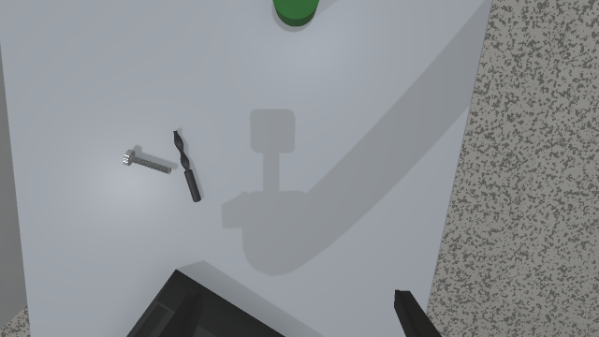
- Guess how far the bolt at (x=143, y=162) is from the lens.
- 0.436 m
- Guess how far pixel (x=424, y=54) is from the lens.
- 0.420 m
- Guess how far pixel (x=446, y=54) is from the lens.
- 0.420 m
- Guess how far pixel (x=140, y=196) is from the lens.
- 0.460 m
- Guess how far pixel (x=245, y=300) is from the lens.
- 0.500 m
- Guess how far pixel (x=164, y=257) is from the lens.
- 0.482 m
